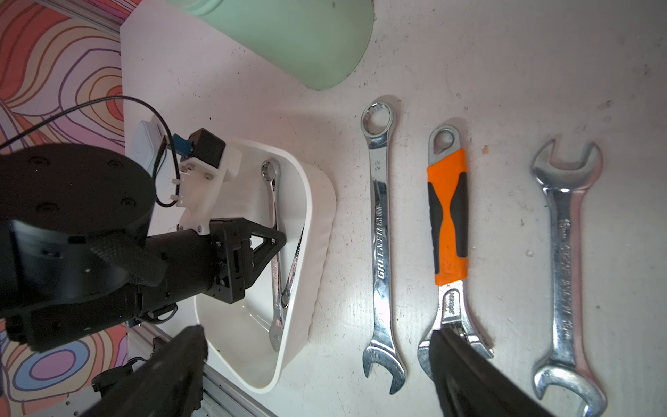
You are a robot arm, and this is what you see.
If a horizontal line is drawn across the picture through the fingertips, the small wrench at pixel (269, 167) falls above it.
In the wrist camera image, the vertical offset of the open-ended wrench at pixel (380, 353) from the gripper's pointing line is 13.8 centimeters down.
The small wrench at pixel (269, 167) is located 24.8 centimeters from the end effector's fingertips.
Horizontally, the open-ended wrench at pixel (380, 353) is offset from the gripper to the right.
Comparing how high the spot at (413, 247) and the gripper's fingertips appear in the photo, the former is higher.
